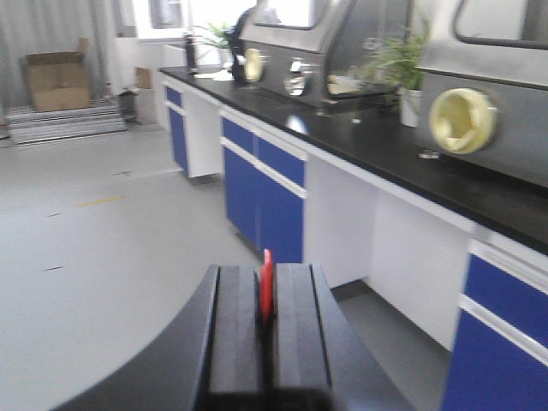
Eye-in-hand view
How far into the scene is pixel column 271, row 235, counting from the camera (centimeters)? Answer: 181
Tell me the distance between the camera and pixel column 505, row 174. In centimeters, please. Answer: 102
is pixel column 348, row 107 more distant from the lens than pixel column 44, row 141
Answer yes or no. Answer: No
How far away does pixel column 247, row 174 sit from the point where this was shot (centimeters)? Answer: 189
closer one? pixel column 475, row 311 / pixel column 17, row 161 Answer: pixel column 475, row 311
